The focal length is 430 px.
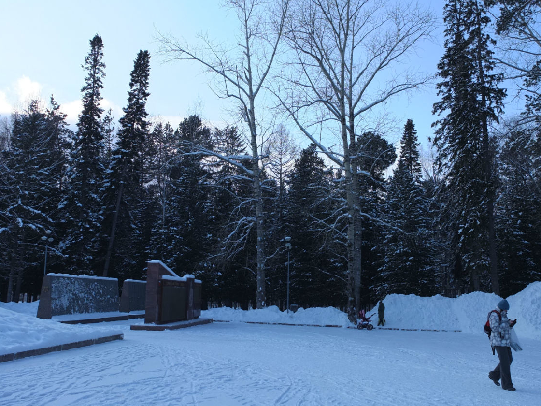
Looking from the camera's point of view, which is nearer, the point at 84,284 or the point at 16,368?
the point at 16,368

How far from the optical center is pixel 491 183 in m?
24.8

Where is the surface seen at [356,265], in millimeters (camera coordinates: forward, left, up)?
(21445, -4285, -3078)

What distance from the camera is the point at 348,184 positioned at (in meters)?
21.8

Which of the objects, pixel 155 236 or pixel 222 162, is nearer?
pixel 222 162

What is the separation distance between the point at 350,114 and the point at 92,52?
2791 centimetres

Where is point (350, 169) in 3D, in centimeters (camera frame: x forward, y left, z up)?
(2178, -408, 168)

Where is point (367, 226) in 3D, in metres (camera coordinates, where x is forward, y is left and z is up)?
(37.38, -8.41, -2.03)

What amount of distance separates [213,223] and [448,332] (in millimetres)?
26743

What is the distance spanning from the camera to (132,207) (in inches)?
1731

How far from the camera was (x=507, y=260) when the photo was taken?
121 feet

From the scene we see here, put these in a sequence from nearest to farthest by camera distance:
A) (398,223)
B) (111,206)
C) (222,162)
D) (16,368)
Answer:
(16,368)
(398,223)
(222,162)
(111,206)

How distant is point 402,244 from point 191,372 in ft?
105

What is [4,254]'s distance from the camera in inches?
1372

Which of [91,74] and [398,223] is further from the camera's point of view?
[91,74]

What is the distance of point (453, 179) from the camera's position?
2802 cm

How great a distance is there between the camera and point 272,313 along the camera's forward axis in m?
24.1

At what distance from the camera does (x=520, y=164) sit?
47.4 feet

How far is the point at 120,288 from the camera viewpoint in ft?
153

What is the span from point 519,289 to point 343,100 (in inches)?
1040

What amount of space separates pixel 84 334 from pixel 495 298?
19131 mm

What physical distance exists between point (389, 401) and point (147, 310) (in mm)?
13342

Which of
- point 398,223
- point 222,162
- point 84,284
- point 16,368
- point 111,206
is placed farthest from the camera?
point 111,206
